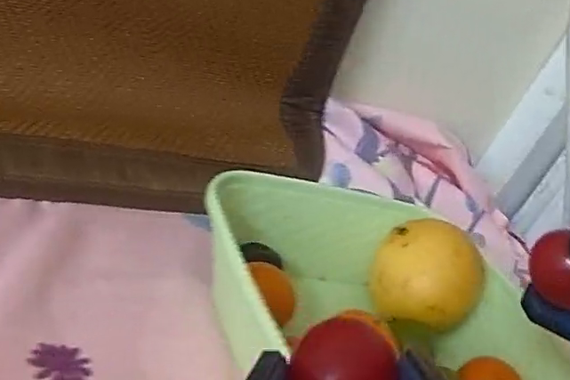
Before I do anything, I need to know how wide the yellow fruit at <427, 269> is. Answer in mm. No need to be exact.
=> 59 mm
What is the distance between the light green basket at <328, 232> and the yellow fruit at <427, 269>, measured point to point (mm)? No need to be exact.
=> 59 mm
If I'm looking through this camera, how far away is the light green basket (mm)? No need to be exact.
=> 363 mm
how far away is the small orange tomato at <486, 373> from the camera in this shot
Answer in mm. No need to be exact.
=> 320 mm
